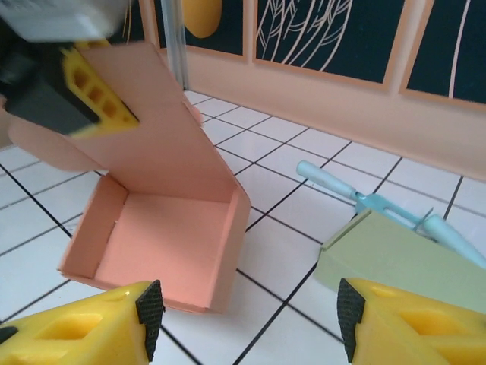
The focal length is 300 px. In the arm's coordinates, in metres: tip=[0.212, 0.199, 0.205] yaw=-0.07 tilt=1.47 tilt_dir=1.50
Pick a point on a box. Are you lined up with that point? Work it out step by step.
Box: pixel (168, 243)
Spot straight below the gripper: below the image
Error right in the image ≈ -0.073 m
Error up in the image ≈ 0.154 m
Image right, in the arm's axes = (cos(yaw), sin(yaw)) = (cos(-0.07), sin(-0.07)) = (0.998, -0.070)
Image up, in the arm's axes = (-sin(yaw), cos(yaw)) = (0.070, 0.998)
Move = error right × image right + error up × image up = -0.073 × (0.998, -0.070) + 0.154 × (0.070, 0.998) = (-0.062, 0.159) m
Target = tip + move = (0.212, 0.199) + (-0.062, 0.159) = (0.150, 0.358) m
Distance to move = √((-0.062)² + 0.159²) = 0.171 m
Lined up (within 0.02 m)? 0.171 ≥ 0.02, so no
